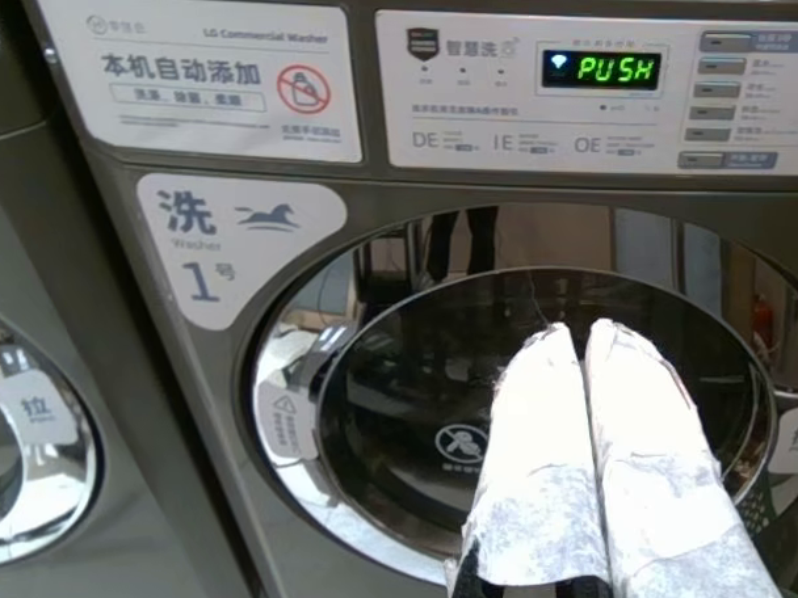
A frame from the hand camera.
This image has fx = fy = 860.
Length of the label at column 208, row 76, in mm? 186
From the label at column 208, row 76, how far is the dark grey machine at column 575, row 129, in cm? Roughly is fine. 23
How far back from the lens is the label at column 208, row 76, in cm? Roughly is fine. 53
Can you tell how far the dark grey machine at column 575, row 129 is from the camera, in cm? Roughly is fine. 54
